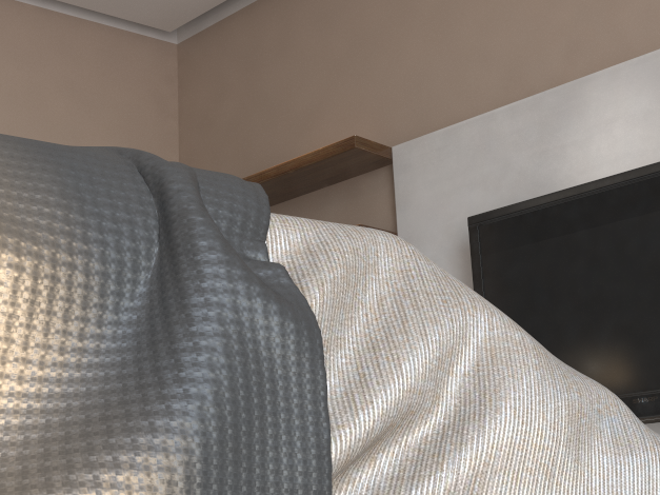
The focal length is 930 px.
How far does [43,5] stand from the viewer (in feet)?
14.0

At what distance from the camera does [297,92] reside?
12.9ft

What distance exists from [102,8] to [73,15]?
150 mm

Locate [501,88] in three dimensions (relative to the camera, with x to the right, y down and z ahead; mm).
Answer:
(589, -545, 3153)

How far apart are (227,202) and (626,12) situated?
2.57m

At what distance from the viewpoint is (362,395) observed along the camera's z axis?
1.79 feet

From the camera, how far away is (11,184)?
0.50m

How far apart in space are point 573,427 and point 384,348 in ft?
0.46

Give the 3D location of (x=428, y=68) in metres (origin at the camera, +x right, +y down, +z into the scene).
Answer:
(0.37, -0.66, 3.41)

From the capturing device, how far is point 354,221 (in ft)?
11.7

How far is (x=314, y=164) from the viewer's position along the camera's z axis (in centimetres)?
345

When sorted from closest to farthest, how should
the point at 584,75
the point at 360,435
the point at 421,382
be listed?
the point at 360,435 < the point at 421,382 < the point at 584,75

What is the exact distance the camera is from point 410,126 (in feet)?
11.3

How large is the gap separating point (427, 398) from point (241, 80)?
374 centimetres

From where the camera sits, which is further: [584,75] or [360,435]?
[584,75]

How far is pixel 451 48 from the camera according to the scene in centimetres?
335

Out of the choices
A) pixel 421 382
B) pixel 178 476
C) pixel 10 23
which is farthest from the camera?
pixel 10 23

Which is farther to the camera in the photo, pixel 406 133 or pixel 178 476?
pixel 406 133

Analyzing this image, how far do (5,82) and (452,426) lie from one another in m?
3.85

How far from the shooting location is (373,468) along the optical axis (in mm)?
556

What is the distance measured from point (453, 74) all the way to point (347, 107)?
0.52 meters

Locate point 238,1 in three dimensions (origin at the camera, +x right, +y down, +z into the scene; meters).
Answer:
(-0.40, -1.10, 4.30)

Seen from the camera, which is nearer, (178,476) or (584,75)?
(178,476)
